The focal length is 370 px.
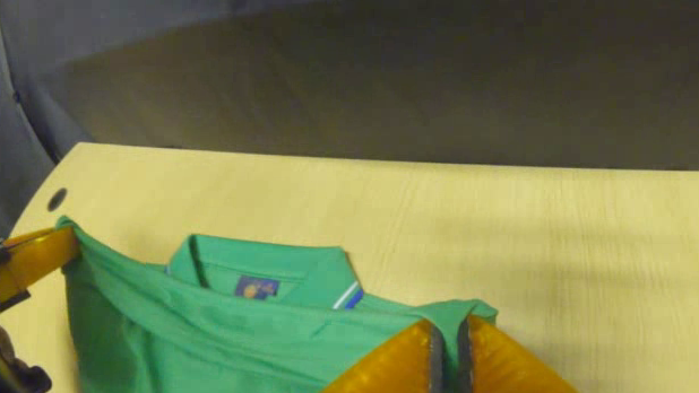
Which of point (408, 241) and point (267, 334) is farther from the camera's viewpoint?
point (408, 241)

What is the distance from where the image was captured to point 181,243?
321 millimetres

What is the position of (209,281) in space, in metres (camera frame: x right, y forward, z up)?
(-0.120, 0.276, -0.080)

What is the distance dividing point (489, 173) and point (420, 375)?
228 millimetres

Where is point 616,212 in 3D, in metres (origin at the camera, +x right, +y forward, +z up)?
(0.199, 0.218, -0.019)

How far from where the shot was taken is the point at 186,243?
304mm

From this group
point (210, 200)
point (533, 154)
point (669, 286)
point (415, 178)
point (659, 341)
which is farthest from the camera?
point (210, 200)

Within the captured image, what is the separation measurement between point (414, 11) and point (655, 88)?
0.167 meters

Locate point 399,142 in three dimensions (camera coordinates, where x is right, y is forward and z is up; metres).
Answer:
(0.041, 0.296, 0.051)

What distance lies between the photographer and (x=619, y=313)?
0.548 feet

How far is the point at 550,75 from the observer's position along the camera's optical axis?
185 mm

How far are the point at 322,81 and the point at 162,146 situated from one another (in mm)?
307

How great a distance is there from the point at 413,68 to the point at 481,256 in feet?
0.501

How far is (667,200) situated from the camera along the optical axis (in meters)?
0.205

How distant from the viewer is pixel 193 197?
1.202 feet

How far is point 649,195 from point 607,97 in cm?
11.1

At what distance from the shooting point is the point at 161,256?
0.314 m

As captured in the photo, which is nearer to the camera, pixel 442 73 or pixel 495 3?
pixel 495 3

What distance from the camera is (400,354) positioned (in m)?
0.114

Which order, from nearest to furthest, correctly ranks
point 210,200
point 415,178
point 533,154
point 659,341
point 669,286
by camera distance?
point 659,341 → point 669,286 → point 533,154 → point 415,178 → point 210,200

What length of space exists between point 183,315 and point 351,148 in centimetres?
21.9

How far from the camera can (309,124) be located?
0.309 m

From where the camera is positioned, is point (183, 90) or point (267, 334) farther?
point (183, 90)
